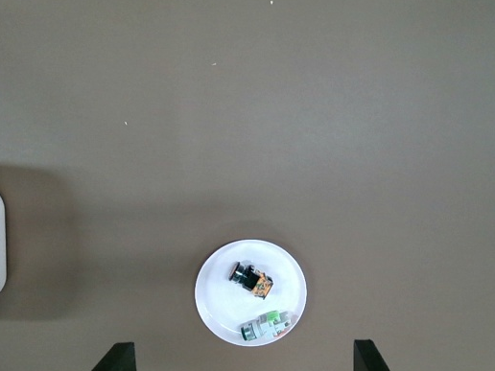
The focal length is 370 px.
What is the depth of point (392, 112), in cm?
60.2
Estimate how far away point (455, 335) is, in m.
0.660
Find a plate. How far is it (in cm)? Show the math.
Location: (224, 305)
Opposite edges: (195, 293), (306, 293)
Span in the image = 306 - 195 = 111 px
Actual span ≈ 18.6 cm
Depth = focal length × actual span / span in the image = 370 × 18.6 / 111 = 62.0 cm
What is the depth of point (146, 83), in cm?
58.0
